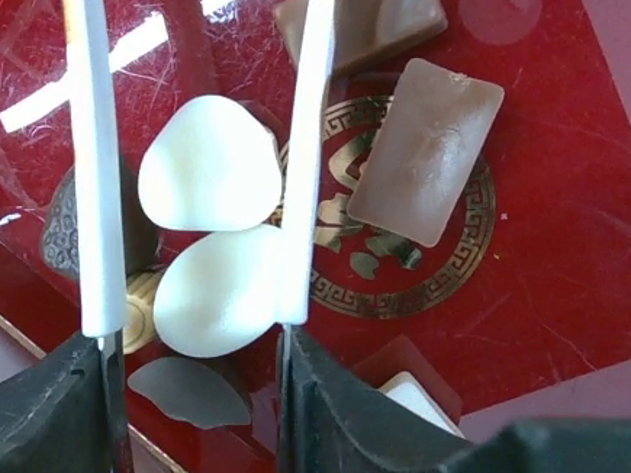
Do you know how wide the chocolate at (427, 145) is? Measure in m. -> 0.021 meters
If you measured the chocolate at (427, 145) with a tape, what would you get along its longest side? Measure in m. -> 0.035 meters
